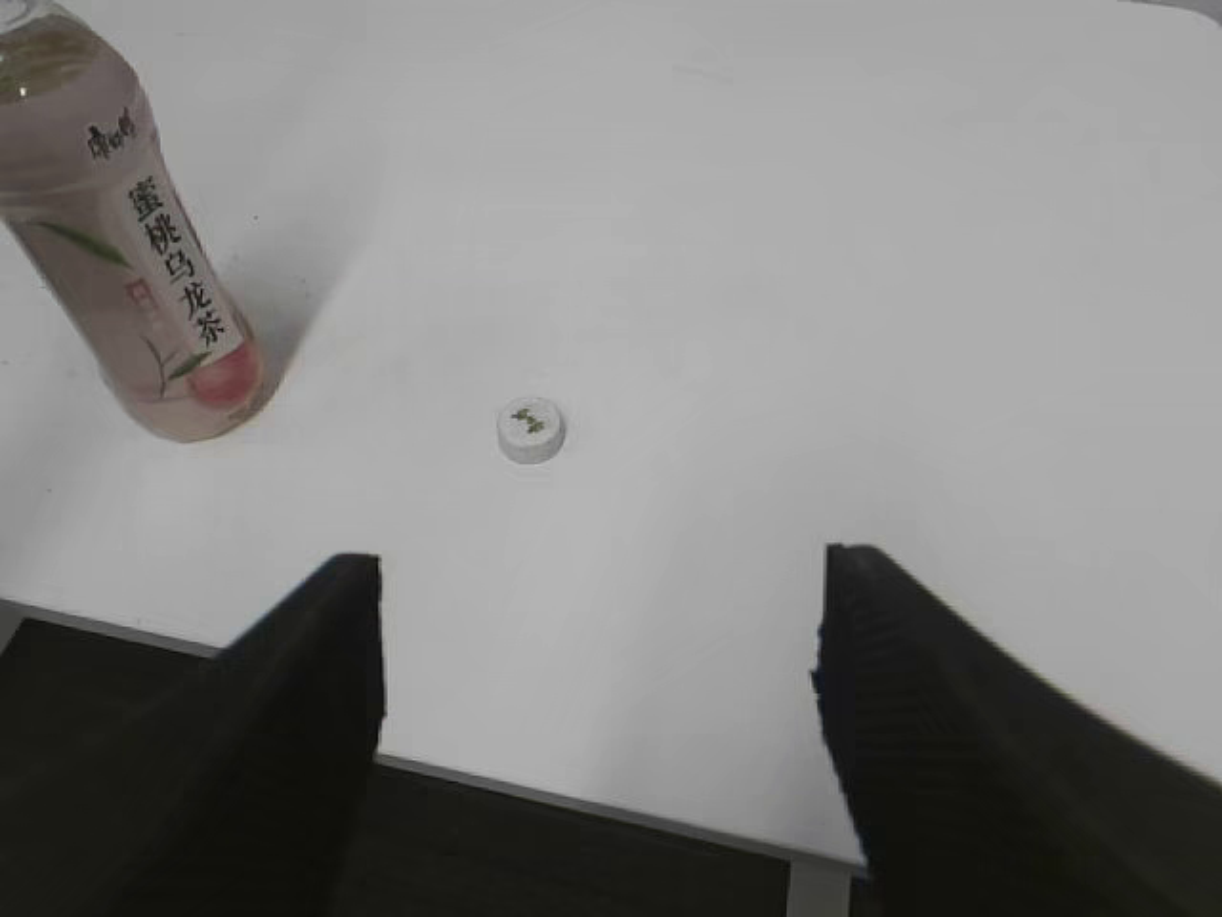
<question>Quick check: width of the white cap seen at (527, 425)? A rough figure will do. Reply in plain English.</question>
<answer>Somewhere near 29 mm.</answer>
